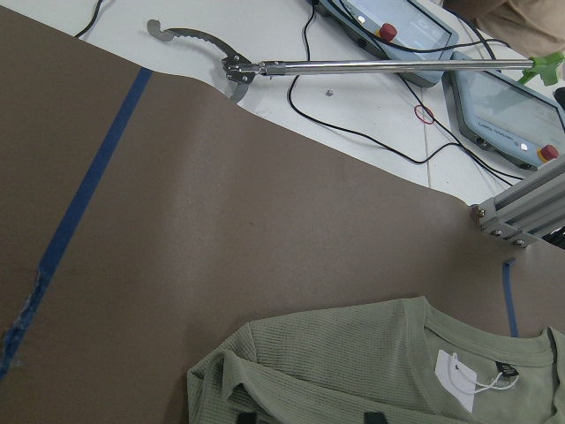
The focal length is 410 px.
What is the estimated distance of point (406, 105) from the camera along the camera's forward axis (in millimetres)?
698

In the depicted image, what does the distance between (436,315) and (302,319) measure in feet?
0.440

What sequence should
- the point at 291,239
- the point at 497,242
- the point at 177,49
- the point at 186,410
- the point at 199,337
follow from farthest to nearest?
1. the point at 177,49
2. the point at 497,242
3. the point at 291,239
4. the point at 199,337
5. the point at 186,410

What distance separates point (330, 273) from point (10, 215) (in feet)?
0.751

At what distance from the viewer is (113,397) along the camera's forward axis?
0.230m

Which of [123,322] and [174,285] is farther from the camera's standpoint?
[174,285]

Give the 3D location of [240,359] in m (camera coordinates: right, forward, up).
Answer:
(-0.027, 0.263, -0.093)

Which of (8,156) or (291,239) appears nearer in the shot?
(8,156)

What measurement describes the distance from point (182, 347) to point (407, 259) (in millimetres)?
219

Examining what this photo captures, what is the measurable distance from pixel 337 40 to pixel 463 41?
0.380 m

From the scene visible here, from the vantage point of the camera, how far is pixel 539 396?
36.7 cm

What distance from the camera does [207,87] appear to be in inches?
14.60

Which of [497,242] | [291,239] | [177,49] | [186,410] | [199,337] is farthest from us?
[177,49]

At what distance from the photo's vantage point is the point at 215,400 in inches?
9.88

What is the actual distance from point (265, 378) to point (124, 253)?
0.406 feet

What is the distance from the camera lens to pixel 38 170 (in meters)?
0.276

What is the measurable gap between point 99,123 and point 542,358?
447 millimetres

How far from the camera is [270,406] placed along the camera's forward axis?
261mm

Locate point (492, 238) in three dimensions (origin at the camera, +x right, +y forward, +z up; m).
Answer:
(0.225, 0.442, -0.026)

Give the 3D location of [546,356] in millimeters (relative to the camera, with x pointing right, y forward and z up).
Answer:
(255, 394, -137)

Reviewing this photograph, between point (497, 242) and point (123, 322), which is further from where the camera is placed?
point (497, 242)

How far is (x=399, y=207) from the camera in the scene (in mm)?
409

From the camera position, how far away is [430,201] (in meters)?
0.432
